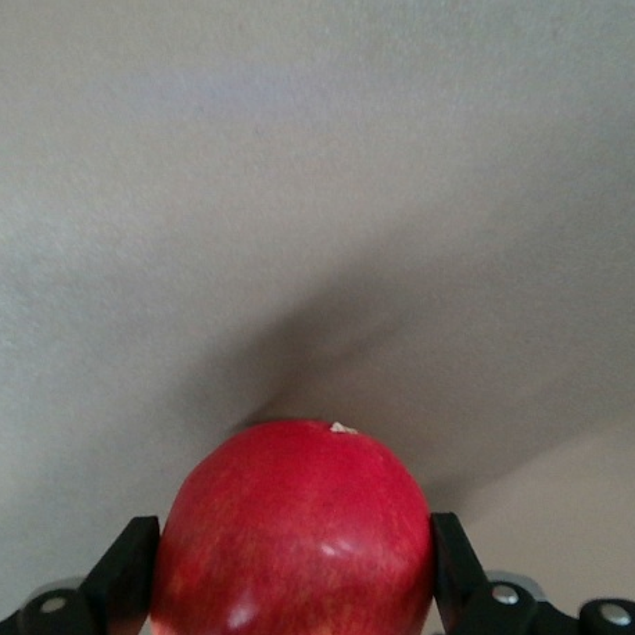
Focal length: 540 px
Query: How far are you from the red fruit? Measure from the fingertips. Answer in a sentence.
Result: It measures 5.0 cm.
